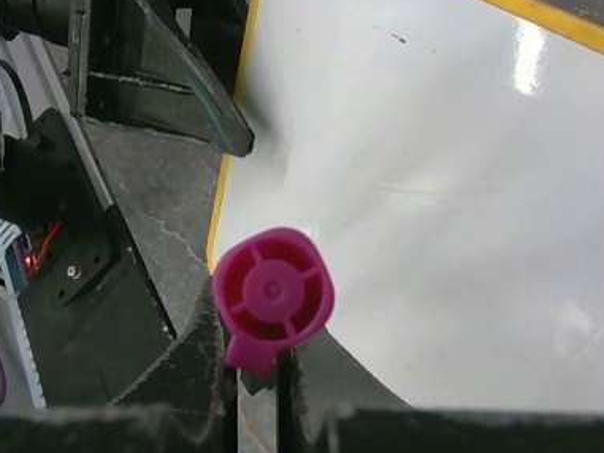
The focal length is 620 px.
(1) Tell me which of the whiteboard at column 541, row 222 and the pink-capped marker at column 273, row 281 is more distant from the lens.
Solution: the whiteboard
